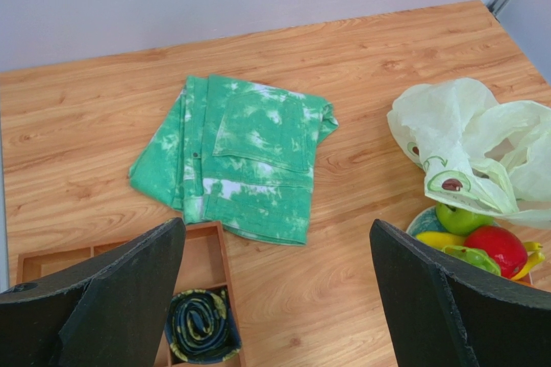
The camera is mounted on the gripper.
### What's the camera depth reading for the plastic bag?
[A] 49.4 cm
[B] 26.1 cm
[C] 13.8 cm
[A]

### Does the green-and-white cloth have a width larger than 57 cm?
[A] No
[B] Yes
[A]

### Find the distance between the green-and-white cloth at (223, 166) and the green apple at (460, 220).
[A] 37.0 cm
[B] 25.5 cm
[A]

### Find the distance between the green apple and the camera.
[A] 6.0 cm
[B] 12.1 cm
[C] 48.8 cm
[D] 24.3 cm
[C]

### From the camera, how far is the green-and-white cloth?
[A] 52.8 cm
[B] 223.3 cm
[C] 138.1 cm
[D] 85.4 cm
[A]

